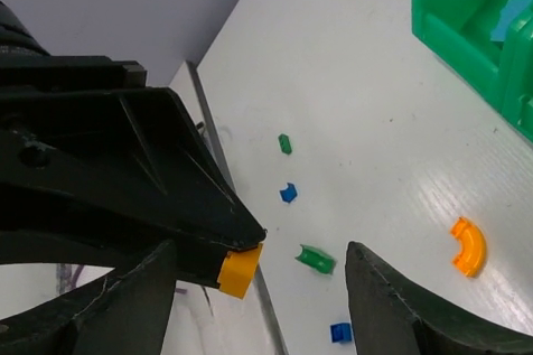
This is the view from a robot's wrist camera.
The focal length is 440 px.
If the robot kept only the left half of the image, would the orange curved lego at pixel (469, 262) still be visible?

No

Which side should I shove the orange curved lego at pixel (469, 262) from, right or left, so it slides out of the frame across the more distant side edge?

Right

